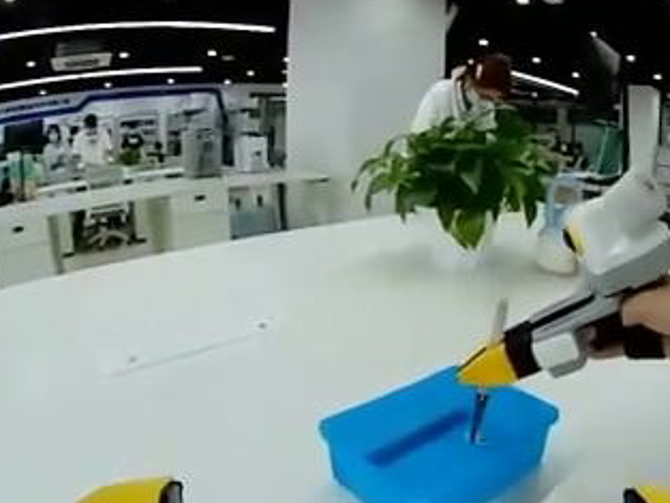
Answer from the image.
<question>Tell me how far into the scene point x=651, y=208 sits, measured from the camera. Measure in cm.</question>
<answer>23.7</answer>
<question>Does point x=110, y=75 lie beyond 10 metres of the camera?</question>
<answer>no</answer>
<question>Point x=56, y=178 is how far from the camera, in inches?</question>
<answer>189.4</answer>
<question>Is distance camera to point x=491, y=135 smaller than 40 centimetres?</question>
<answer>no</answer>
